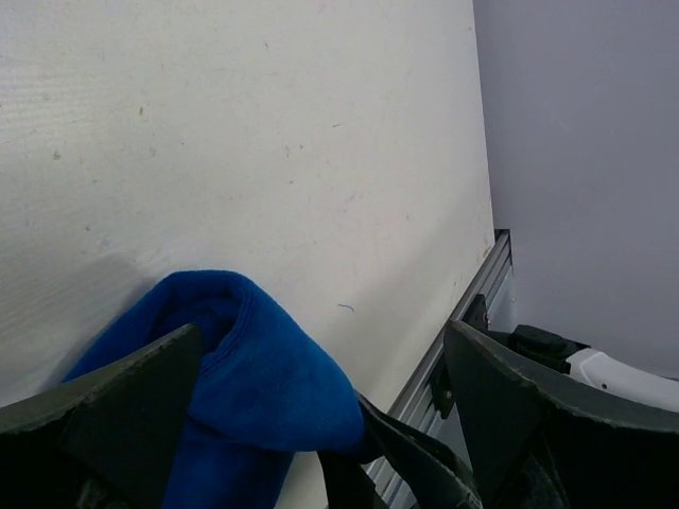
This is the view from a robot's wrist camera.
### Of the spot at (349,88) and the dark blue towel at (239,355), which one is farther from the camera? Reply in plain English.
Between the spot at (349,88) and the dark blue towel at (239,355), the one that lies farther from the camera is the spot at (349,88).

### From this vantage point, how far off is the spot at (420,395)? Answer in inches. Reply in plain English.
The estimated depth of the spot at (420,395) from the camera is 18.4 inches.

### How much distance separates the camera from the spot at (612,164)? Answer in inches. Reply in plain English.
Measured from the camera, the spot at (612,164) is 24.9 inches away.

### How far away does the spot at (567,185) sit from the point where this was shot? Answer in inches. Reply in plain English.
The spot at (567,185) appears at a camera distance of 26.7 inches.

